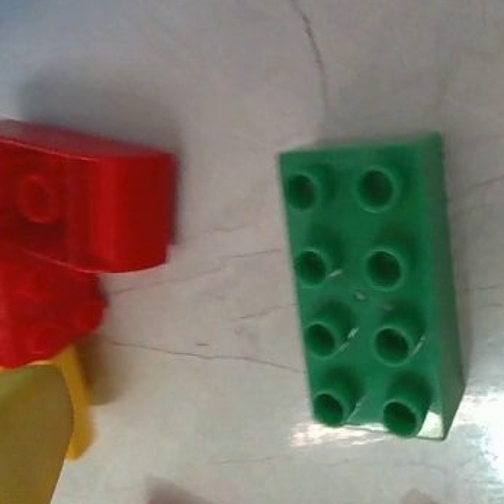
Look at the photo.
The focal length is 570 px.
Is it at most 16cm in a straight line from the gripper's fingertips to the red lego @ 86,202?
yes
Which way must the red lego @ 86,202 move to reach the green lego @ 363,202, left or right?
right
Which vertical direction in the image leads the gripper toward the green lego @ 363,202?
up
